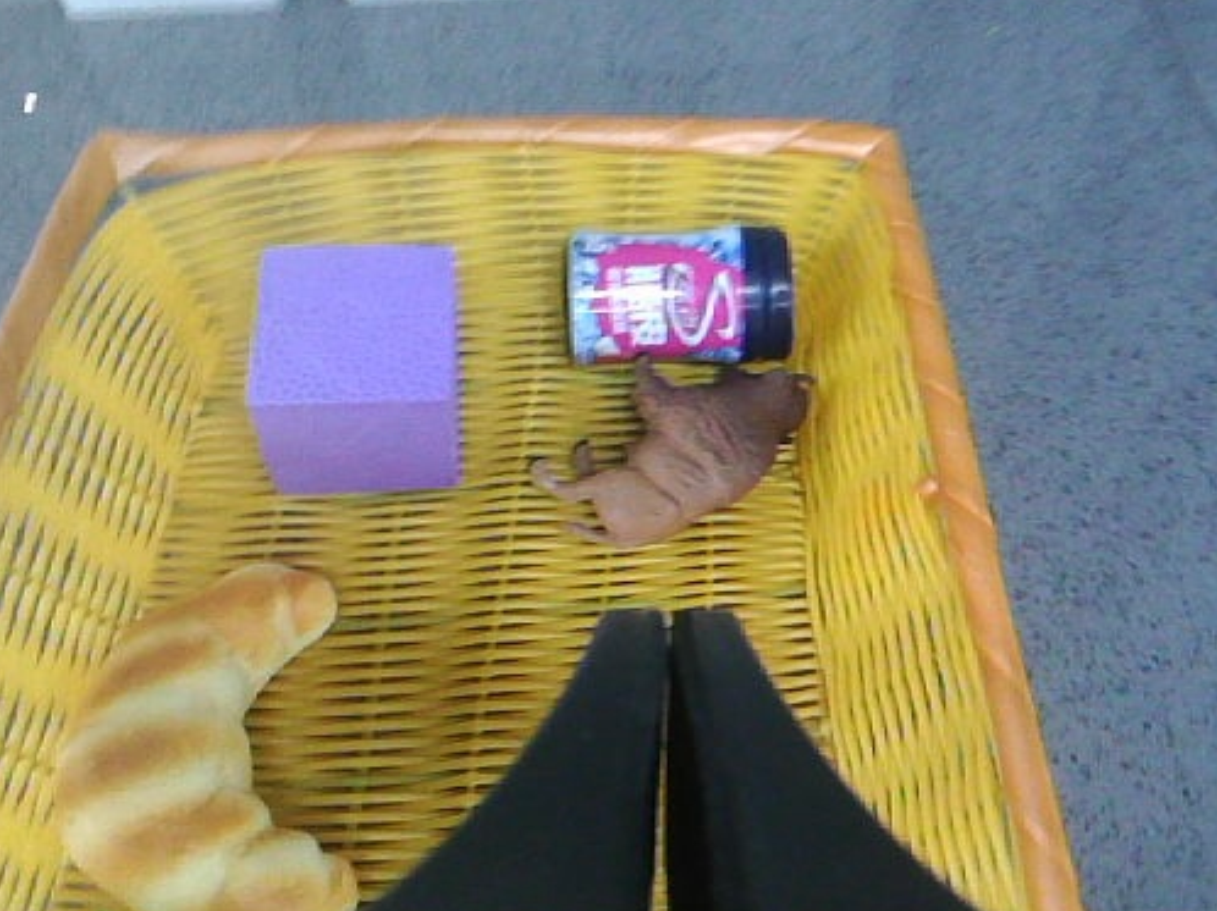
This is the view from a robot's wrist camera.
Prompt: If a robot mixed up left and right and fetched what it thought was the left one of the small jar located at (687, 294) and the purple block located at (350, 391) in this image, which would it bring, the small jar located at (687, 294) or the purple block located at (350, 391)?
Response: the small jar

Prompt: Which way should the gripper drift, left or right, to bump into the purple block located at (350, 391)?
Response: left

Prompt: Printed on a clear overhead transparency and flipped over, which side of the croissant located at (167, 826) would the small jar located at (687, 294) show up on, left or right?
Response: left

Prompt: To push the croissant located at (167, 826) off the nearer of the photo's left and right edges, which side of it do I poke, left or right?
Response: right

